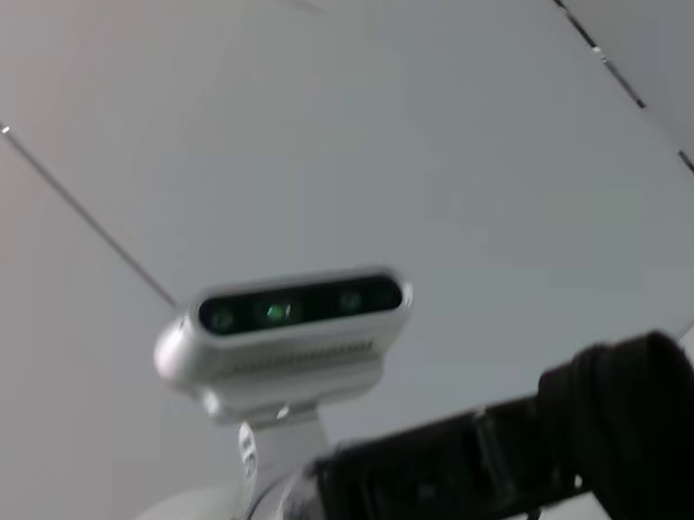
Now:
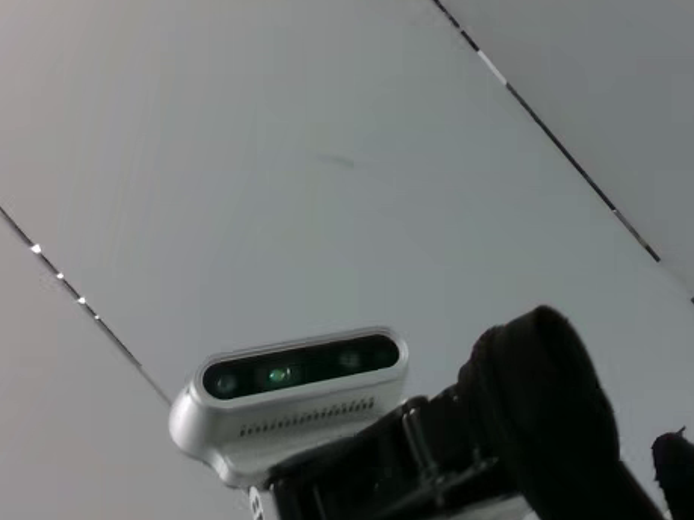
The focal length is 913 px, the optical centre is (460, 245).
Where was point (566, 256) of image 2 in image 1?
[551, 111]
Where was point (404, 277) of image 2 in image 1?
[378, 134]
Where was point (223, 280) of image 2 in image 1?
[182, 136]
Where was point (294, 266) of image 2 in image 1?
[259, 122]
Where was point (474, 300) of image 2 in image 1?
[453, 158]
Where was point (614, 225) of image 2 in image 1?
[604, 78]
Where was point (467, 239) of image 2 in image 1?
[446, 93]
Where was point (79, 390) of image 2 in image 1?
[35, 253]
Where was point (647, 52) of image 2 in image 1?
out of view
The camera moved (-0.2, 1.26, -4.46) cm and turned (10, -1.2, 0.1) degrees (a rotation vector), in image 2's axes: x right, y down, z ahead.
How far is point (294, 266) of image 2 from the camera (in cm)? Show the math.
Same point in image 1: (259, 122)
Lens distortion: small
Without the rotation = (259, 122) rotated by (-10, 1.2, -0.1) degrees = (280, 283)
Parallax in y = 283 - 266 = 17 px
Pixels from centre = 283 - 245 = 38 px
Depth = (focal length * move down - pixels from centre * move ahead) / parallax = (913 * 1.26 - 38 * (-4.46)) / 17 = (1150.38 - (-169.48)) / 17 = 1319.86 / 17 = 77.6 cm
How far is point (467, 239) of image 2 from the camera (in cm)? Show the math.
Same point in image 1: (446, 93)
Lens distortion: small
Without the rotation = (446, 93) rotated by (-10, 1.2, -0.1) degrees = (465, 254)
Parallax in y = 254 - 239 = 15 px
Pixels from centre = 254 - 245 = 9 px
Depth = (focal length * move down - pixels from centre * move ahead) / parallax = (913 * 1.26 - 9 * (-4.46)) / 15 = (1150.38 - (-40.14)) / 15 = 1190.52 / 15 = 79.4 cm
